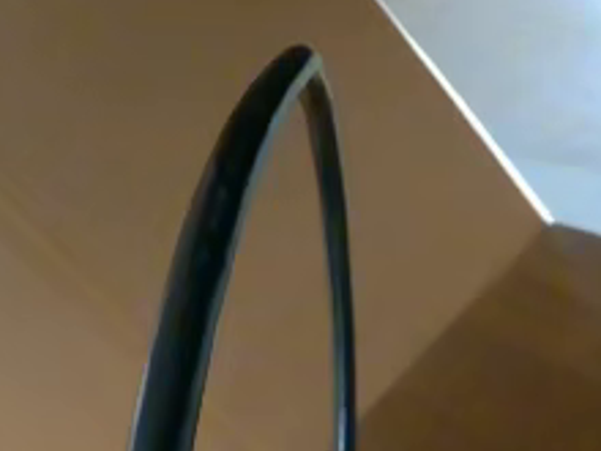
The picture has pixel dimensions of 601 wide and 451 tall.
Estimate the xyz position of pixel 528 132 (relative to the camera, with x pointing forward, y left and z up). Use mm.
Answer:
(936, -219, 91)

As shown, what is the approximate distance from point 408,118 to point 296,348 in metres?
0.270

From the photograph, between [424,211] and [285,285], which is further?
[424,211]

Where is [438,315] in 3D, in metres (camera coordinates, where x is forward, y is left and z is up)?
(1.035, -0.149, -0.102)

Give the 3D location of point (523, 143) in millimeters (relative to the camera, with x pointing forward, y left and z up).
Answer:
(957, -219, 82)

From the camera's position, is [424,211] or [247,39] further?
[424,211]

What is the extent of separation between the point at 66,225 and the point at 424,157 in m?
0.393

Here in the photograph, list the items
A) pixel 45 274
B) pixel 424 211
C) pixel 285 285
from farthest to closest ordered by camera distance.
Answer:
pixel 424 211 > pixel 285 285 > pixel 45 274

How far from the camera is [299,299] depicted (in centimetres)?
95.4

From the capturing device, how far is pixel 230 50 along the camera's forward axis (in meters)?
0.878

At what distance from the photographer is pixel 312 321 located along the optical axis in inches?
37.95

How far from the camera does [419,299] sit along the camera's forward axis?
102.1 centimetres

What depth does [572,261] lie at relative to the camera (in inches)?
39.28

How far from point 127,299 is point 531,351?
16.06 inches

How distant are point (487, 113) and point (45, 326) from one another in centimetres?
50.2

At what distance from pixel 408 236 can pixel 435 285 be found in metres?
0.069

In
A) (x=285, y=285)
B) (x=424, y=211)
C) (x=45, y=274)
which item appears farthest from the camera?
(x=424, y=211)

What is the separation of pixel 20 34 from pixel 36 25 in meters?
0.017

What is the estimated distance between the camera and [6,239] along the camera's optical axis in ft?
2.677

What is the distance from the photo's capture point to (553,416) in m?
0.858

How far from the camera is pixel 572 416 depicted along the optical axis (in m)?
0.846

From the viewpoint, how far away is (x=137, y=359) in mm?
889
